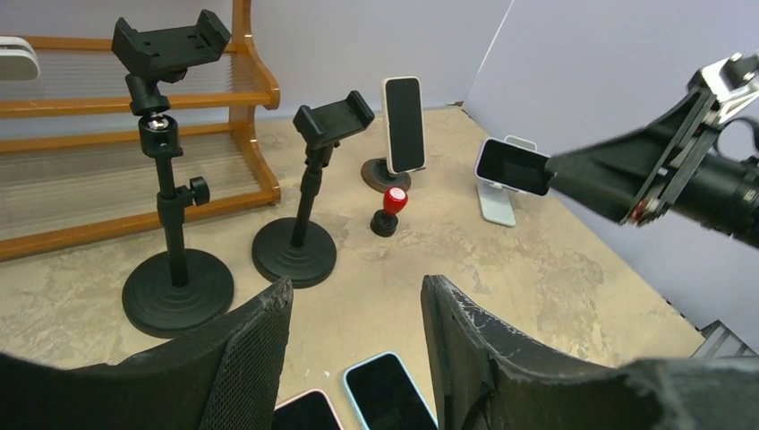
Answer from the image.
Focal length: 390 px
Q: How far is the pink phone at [304, 412] from the end effector fingertips? A rough figure will do.
A: 0.29 m
